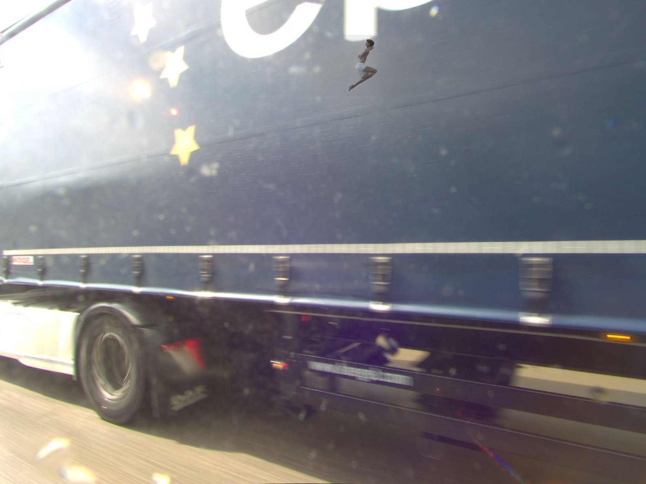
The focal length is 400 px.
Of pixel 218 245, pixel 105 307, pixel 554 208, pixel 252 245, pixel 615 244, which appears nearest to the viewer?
pixel 615 244

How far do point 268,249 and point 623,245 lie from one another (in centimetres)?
172

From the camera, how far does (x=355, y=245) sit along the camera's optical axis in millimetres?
2119

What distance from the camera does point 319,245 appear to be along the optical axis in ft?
7.49

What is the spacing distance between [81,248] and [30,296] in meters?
2.04

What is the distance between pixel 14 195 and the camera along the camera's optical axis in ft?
16.0

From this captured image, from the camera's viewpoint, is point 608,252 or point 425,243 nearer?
point 608,252

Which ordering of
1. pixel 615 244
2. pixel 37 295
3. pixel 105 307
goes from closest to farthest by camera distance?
pixel 615 244, pixel 105 307, pixel 37 295

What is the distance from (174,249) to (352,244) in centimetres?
153

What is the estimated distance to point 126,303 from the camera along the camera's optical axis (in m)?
4.13

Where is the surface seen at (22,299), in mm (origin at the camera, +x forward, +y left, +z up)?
(4419, 3477, -646)

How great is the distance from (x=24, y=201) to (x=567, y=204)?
486cm

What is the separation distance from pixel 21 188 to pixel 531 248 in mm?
4908

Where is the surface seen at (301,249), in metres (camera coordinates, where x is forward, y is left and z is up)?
(2.31, 0.12, -0.04)

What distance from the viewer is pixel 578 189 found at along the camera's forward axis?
5.70 feet

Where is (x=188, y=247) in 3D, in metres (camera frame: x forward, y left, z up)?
(2.87, 0.99, -0.04)

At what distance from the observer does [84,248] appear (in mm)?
3542

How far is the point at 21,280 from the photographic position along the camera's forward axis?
412 cm

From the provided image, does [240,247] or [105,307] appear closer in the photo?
[240,247]

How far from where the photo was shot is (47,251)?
3.93 metres

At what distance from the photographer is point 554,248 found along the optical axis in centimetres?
172

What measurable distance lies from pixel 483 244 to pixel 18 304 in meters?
4.86

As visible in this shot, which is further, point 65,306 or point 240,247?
point 65,306
